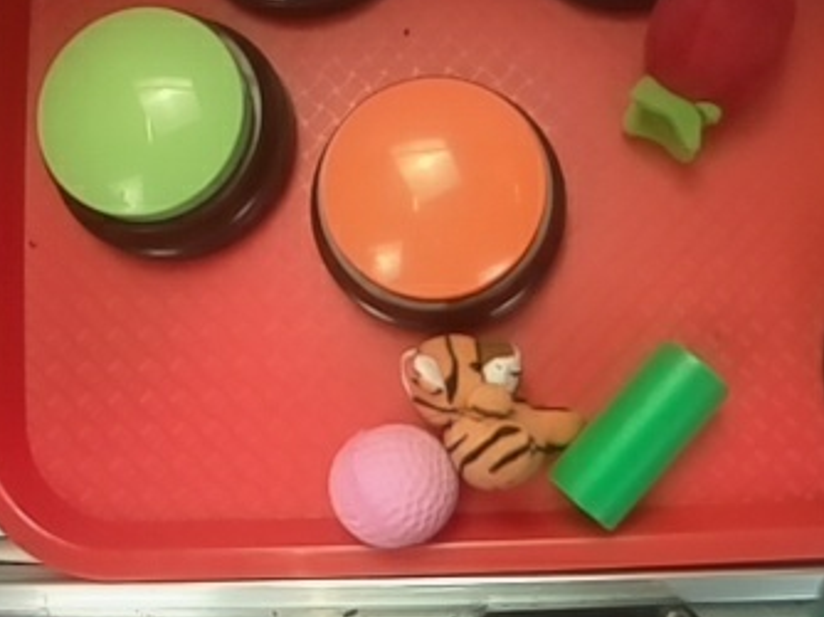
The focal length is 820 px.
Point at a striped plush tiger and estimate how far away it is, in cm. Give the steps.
Pixel: (484, 413)
Endpoints: (422, 345), (542, 469)
Apparent size = √((542 − 422)² + (469 − 345)²) = 173 px
Physical size ≈ 5.6 cm
Depth = focal length × physical size / apparent size = 820 × 5.6 / 173 = 26.5 cm
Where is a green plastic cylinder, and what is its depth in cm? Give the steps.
Pixel: (637, 435)
Endpoints: (575, 507), (704, 361)
Apparent size = √((704 − 575)² + (507 − 361)²) = 195 px
Physical size ≈ 6.2 cm
Depth = focal length × physical size / apparent size = 820 × 6.2 / 195 = 26.1 cm
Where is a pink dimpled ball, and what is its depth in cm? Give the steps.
Pixel: (393, 484)
Endpoints: (332, 499), (456, 474)
Apparent size = √((456 − 332)² + (499 − 474)²) = 126 px
Physical size ≈ 4.0 cm
Depth = focal length × physical size / apparent size = 820 × 4.0 / 126 = 26.0 cm
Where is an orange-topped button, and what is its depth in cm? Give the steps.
Pixel: (435, 196)
Endpoints: (314, 201), (563, 201)
Apparent size = 563 − 314 = 249 px
Physical size ≈ 7.9 cm
Depth = focal length × physical size / apparent size = 820 × 7.9 / 249 = 26.0 cm
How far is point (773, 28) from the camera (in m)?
0.257
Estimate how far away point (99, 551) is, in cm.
27.1
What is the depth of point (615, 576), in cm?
28.2
